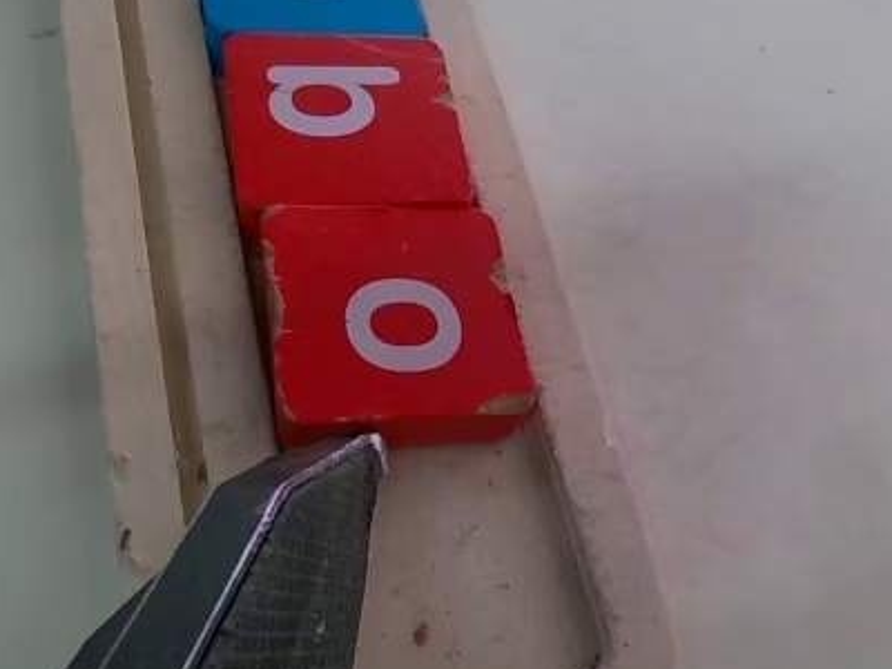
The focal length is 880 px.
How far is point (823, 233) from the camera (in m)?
0.159
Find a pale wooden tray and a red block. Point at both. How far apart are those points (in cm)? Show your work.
Pale wooden tray: pixel (518, 614), depth ≈ 10.9 cm
Red block: pixel (393, 324), depth ≈ 11.1 cm
Offset across the image ≈ 3.9 cm
Depth offset = 11.1 - 10.9 = 0.2 cm
Straight-line distance = √(offset across the image² + depth offset²) = √(3.9² + 0.2²) = 3.9 cm
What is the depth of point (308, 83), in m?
0.124
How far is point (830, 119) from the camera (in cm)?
17.3
